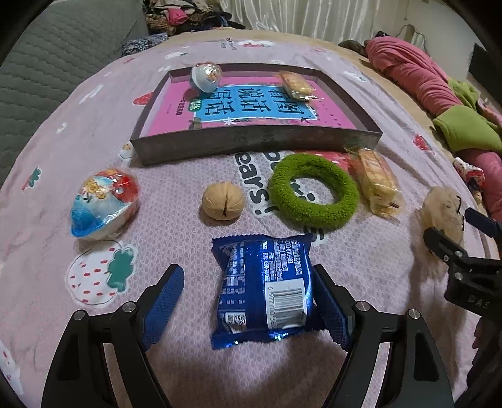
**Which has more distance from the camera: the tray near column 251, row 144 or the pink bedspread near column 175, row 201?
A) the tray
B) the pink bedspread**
A) the tray

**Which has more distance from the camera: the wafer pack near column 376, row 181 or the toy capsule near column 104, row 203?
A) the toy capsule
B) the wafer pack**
B) the wafer pack

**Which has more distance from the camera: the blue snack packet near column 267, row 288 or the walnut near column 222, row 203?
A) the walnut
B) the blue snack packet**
A) the walnut

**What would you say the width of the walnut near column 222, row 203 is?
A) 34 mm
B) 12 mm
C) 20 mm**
A) 34 mm

